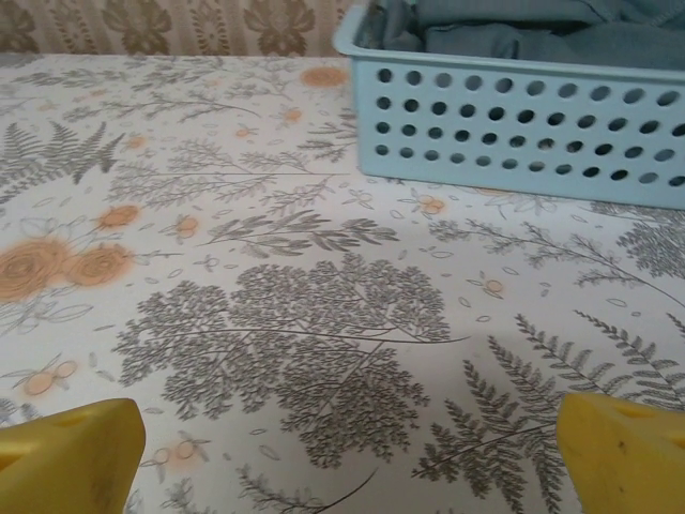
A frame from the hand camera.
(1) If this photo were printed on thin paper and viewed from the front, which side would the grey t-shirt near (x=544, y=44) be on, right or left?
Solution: Right
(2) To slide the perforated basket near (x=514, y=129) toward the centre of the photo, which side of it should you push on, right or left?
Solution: Right
